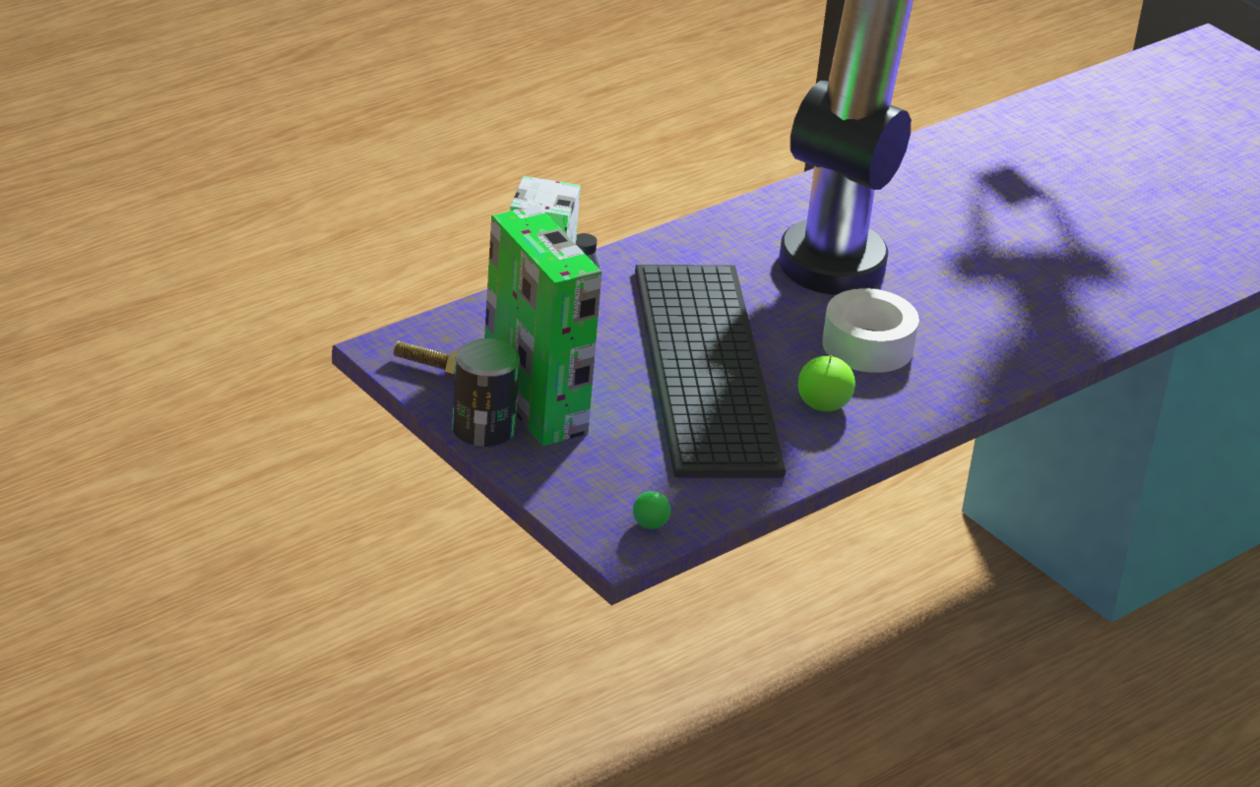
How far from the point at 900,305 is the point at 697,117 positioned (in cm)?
196.3

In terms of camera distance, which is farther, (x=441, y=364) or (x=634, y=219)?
(x=634, y=219)

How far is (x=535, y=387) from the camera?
10.561ft

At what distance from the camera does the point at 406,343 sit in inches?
131.86

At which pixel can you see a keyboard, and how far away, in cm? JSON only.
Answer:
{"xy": [708, 373], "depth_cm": 335.8}

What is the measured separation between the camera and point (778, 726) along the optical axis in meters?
3.961

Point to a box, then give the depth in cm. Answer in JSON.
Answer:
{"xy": [544, 320], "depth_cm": 315.2}

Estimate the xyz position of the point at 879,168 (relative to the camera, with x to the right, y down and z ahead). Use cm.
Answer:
(31.2, -28.1, 345.9)

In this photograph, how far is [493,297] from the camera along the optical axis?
3.262 metres

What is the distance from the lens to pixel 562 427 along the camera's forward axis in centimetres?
323.9

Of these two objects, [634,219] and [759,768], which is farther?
[634,219]

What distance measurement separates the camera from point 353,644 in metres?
4.034

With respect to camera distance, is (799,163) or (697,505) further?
(799,163)

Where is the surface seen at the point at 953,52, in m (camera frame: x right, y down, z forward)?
(0.661, -0.697, 5.659)

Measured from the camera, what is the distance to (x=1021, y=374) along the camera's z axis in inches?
135.39

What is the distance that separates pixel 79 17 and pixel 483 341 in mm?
2557

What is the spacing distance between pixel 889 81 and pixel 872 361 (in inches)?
13.72

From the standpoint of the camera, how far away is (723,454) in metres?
3.228

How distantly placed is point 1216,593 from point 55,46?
2511mm
